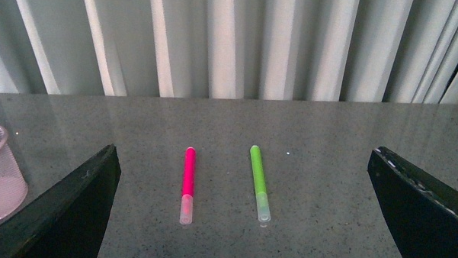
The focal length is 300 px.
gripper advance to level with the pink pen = 266 millimetres
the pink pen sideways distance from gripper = 47 millimetres left
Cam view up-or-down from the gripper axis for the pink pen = Down
